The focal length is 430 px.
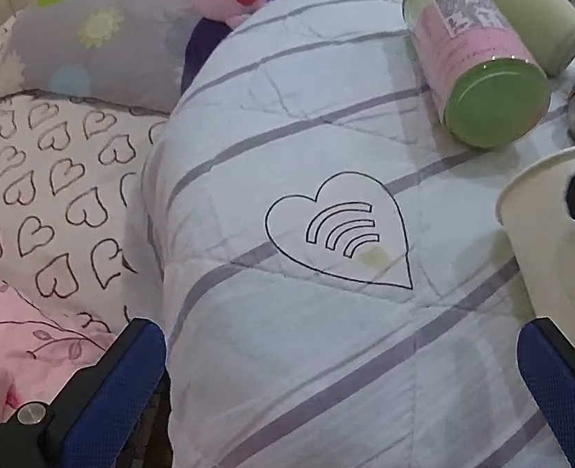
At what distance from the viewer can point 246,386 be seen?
16.3 cm

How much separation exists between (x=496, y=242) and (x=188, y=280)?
0.150 m

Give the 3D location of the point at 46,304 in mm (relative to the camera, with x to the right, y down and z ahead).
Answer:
(-400, 123, 623)

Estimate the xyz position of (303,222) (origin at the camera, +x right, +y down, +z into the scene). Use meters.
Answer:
(0.007, -0.005, 0.198)

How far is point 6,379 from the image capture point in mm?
385

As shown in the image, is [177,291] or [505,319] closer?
[505,319]

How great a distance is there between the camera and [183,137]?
9.40 inches

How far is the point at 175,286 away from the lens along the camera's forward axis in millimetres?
202

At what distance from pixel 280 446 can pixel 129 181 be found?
72.0 centimetres

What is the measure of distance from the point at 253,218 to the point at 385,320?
0.076m

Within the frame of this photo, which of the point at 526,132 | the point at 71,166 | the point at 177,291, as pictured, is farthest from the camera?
the point at 71,166

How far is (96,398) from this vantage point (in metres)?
0.080

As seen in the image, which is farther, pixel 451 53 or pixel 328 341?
pixel 451 53

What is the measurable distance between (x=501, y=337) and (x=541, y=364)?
0.081 meters

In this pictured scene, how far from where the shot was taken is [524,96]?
200mm

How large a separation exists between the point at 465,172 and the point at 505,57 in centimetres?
6.8

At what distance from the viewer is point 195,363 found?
18.1 cm

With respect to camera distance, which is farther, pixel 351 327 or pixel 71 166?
pixel 71 166

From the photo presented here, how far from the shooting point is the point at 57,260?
674mm

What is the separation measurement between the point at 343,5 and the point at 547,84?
204mm

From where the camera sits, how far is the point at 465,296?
178 millimetres

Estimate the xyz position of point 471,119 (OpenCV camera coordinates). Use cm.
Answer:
(10.1, -6.3, 21.6)

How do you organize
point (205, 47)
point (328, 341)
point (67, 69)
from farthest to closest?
1. point (67, 69)
2. point (205, 47)
3. point (328, 341)
